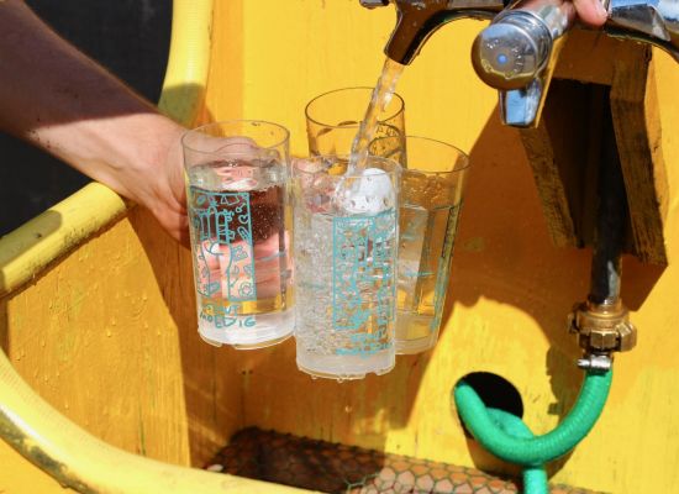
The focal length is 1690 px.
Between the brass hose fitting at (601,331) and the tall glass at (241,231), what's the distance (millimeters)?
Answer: Close to 316 mm.
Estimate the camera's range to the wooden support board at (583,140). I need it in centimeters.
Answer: 119.0 cm or so.
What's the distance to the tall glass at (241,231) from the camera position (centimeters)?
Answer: The camera is 104.2 cm from the tall glass at (241,231).
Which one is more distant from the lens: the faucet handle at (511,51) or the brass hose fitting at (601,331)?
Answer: the brass hose fitting
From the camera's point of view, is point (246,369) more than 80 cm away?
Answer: yes
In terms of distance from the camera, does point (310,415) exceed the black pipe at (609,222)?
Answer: yes
